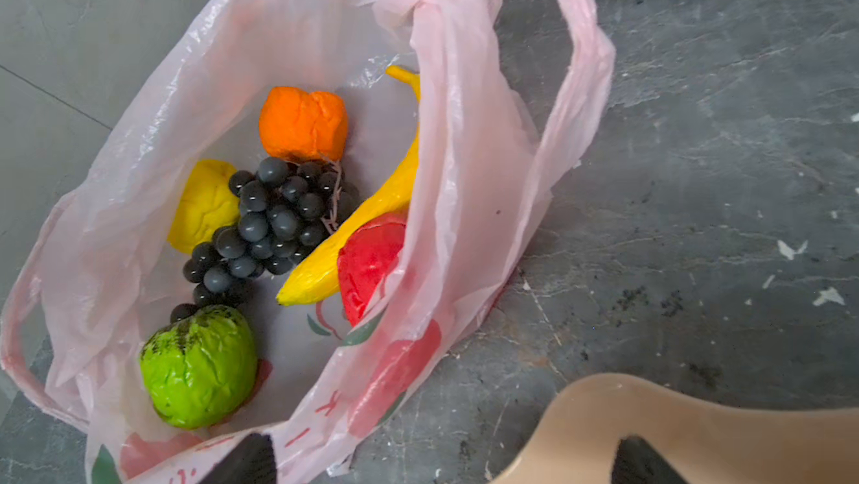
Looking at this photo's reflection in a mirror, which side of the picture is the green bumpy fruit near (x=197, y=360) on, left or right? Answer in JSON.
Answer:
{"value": "right"}
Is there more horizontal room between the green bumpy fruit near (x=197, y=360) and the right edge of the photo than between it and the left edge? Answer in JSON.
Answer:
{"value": "yes"}
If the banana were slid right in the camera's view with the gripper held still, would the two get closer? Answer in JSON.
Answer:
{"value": "yes"}
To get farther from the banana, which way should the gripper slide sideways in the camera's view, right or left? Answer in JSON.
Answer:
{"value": "right"}
